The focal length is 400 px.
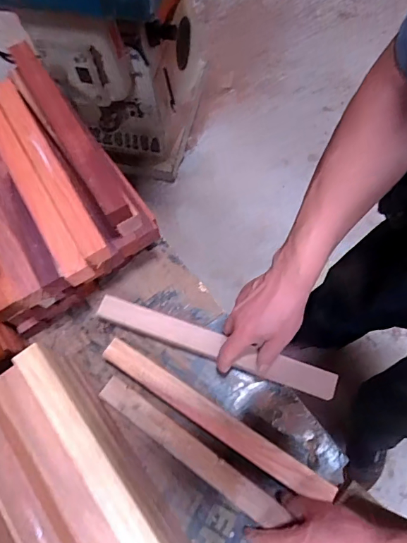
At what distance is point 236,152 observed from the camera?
1.530m

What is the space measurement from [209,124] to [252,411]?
131.3 cm

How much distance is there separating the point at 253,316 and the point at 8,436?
280 millimetres

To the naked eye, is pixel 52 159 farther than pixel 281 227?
No

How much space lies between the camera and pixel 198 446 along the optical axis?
483mm

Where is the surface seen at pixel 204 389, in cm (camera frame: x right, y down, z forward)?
(0.2, 15.7, 53.3)

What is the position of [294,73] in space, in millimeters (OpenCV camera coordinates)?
(375, -814, 1681)

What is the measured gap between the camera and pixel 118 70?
1.119 metres

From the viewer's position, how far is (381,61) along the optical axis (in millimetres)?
363

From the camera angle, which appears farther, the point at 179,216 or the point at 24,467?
the point at 179,216

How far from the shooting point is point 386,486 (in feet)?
3.622

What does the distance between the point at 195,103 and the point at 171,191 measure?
0.389m

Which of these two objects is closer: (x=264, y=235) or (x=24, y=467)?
(x=24, y=467)

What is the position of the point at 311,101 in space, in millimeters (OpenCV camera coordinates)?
(430, -677, 1620)

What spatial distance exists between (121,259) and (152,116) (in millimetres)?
986

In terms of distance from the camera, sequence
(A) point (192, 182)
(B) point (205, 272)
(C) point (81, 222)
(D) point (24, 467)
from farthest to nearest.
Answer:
1. (A) point (192, 182)
2. (B) point (205, 272)
3. (C) point (81, 222)
4. (D) point (24, 467)

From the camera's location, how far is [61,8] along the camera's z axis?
2.522ft

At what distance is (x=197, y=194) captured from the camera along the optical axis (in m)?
1.462

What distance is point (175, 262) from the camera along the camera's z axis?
0.608 m

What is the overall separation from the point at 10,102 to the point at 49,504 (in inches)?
20.56

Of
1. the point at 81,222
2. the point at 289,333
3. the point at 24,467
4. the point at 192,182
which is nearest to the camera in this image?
the point at 24,467

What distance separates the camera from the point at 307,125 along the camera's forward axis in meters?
1.559

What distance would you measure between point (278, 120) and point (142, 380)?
4.401 ft
